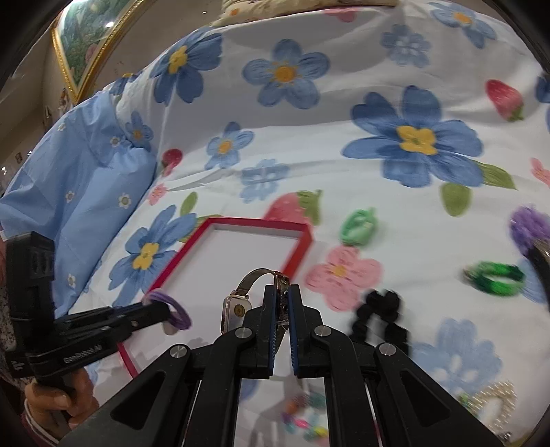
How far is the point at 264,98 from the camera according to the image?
15.44 inches

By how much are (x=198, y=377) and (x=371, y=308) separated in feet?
0.498

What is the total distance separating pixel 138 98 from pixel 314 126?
0.576 m

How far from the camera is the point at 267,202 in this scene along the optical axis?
369 millimetres

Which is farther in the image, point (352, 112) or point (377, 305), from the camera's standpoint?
point (352, 112)

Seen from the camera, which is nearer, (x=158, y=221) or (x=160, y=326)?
(x=160, y=326)

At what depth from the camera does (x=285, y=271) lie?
0.743 ft

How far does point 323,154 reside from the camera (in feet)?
1.205

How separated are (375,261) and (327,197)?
0.410ft

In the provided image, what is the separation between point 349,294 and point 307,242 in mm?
85

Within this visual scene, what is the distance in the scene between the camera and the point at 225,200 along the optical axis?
16.65 inches

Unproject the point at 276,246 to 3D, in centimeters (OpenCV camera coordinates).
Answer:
(-0.4, 1.4, 29.3)

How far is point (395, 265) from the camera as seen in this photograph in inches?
7.77

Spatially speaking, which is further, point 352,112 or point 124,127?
point 124,127

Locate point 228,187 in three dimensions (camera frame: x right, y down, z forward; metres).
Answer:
(-0.110, -0.104, 0.441)

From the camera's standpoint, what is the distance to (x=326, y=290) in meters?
0.215

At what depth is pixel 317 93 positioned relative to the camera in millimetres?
355

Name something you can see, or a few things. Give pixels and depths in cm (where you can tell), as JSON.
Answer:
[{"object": "black scrunchie", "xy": [381, 316], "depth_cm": 15.2}, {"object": "green braided bracelet", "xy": [495, 276]}, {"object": "mint-green hair tie", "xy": [359, 226]}]
